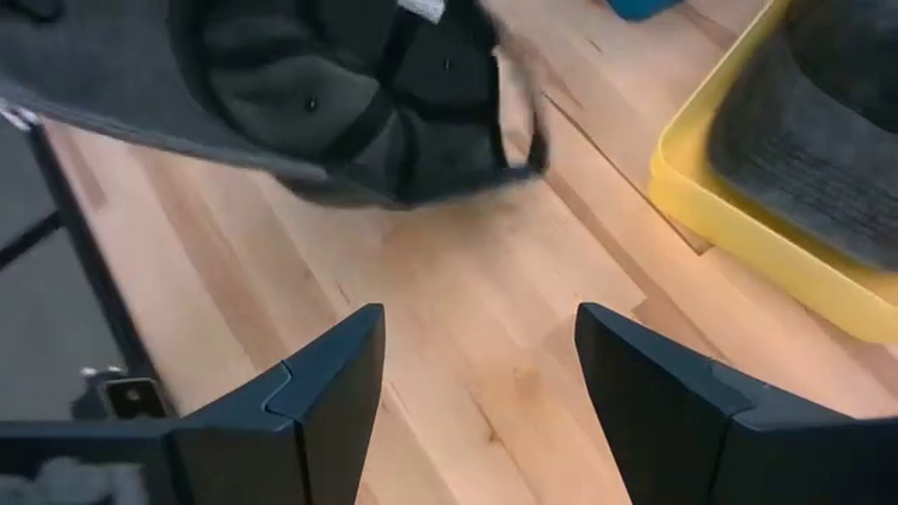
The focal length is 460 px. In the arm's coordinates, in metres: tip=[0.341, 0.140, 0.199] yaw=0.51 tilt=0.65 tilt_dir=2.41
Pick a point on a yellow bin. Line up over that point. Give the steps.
Yellow bin: at (849, 292)
Going straight down, the gripper lands at: (538, 356)
Gap right in the picture ≈ 0.177 m
Gap up in the picture ≈ 0.034 m
Picture right, in the arm's axes = (cos(yaw), sin(yaw)) = (cos(0.51), sin(0.51)) = (0.873, 0.488)
Picture up, in the arm's axes = (-sin(yaw), cos(yaw)) = (-0.488, 0.873)
Move = gap right × picture right + gap up × picture up = 0.177 × (0.873, 0.488) + 0.034 × (-0.488, 0.873) = (0.138, 0.116) m
Goal = tip + move = (0.341, 0.140) + (0.138, 0.116) = (0.479, 0.256) m
Length of the move = √(0.138² + 0.116²) = 0.180 m
Lined up before the move (within 0.02 m)? 0.180 ≥ 0.02, so no
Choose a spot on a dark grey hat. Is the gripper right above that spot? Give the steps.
Dark grey hat: at (803, 152)
Going straight down, the gripper lands at: (538, 356)
Gap right in the picture ≈ 0.165 m
Gap up in the picture ≈ 0.119 m
Picture right, in the arm's axes = (cos(yaw), sin(yaw)) = (cos(0.51), sin(0.51)) = (0.873, 0.488)
Picture up, in the arm's axes = (-sin(yaw), cos(yaw)) = (-0.488, 0.873)
Move = gap right × picture right + gap up × picture up = 0.165 × (0.873, 0.488) + 0.119 × (-0.488, 0.873) = (0.086, 0.184) m
Goal = tip + move = (0.341, 0.140) + (0.086, 0.184) = (0.427, 0.324) m
Length of the move = √(0.086² + 0.184²) = 0.203 m
Lined up (within 0.02 m)? 0.203 ≥ 0.02, so no
